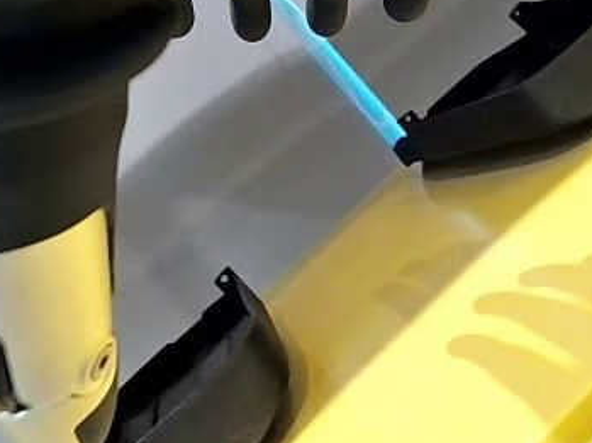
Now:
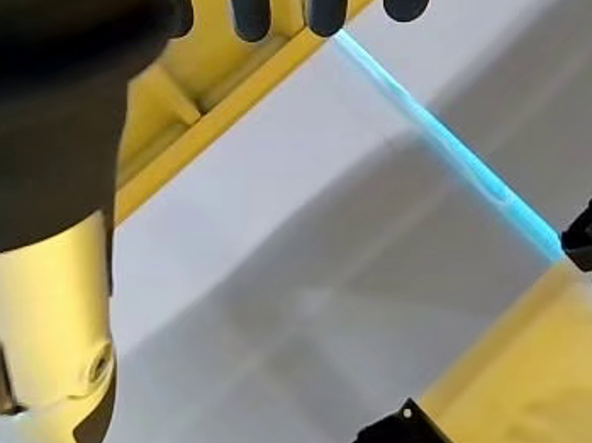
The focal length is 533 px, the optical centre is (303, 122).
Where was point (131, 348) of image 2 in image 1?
hidden
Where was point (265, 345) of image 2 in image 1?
[148, 251]
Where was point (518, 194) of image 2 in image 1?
[396, 114]
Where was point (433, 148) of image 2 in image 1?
[321, 68]
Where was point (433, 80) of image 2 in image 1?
hidden
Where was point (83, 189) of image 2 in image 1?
on the gripper
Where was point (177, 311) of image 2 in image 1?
hidden
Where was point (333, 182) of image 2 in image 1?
[223, 98]
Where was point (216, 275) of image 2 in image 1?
hidden
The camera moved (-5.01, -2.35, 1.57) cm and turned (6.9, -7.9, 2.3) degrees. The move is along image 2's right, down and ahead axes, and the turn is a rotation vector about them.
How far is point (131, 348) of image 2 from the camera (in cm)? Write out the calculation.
In image 1: hidden, so can't triangulate
Depth ~ 72.2 cm
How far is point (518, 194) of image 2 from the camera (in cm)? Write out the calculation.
In image 1: (396, 114)
Lens distortion: small
Without the rotation = (396, 114) rotated by (-6.9, 7.9, -2.3) degrees = (476, 174)
Parallax in x = 476 - 518 = -42 px
Pixels from centre = 476 - 303 = 173 px
Depth = (focal length * move right - pixels from centre * move ahead) / parallax = (533 * (-5.01) - 173 * 1.57) / (-42) = (-2670.33 - 271.61) / (-42) = -2941.94 / (-42) = 70.0 cm
